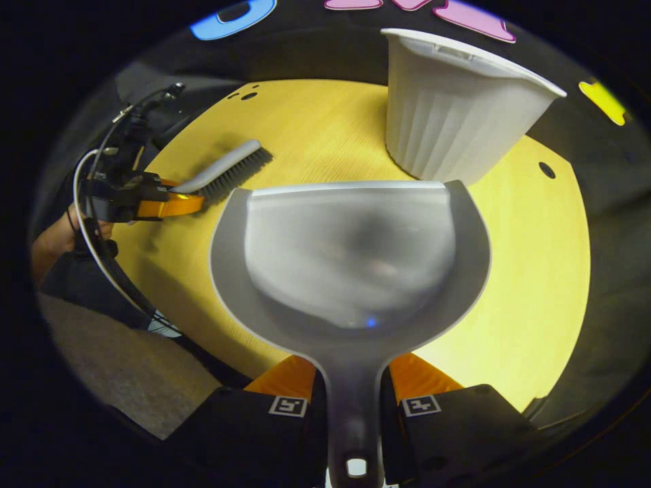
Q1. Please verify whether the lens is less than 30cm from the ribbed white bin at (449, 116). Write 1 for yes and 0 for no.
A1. 1

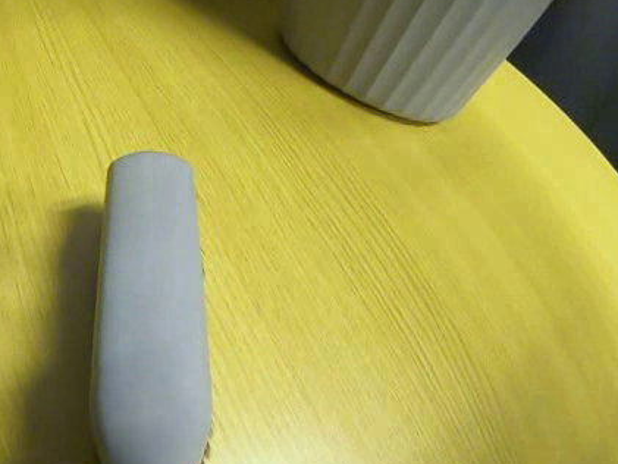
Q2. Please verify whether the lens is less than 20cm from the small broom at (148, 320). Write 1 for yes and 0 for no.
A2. 1

